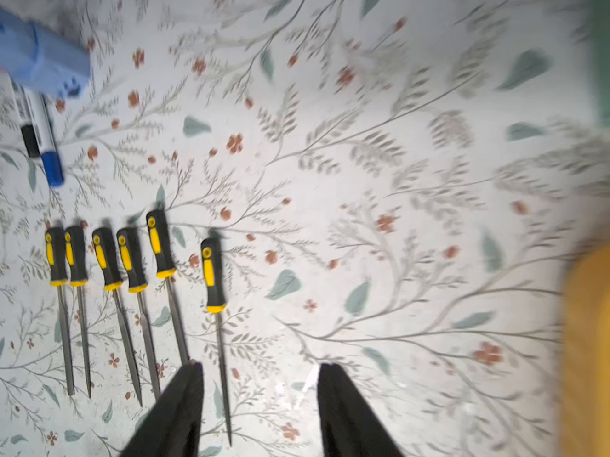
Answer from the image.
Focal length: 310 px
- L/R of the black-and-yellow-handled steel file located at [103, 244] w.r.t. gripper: left
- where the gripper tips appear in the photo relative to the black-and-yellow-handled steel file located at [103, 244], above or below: below
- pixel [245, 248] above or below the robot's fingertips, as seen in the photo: above
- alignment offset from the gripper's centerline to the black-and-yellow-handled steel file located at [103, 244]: 6.7 inches left, 3.7 inches down
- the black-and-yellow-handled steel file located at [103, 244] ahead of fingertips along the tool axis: 8.3 inches
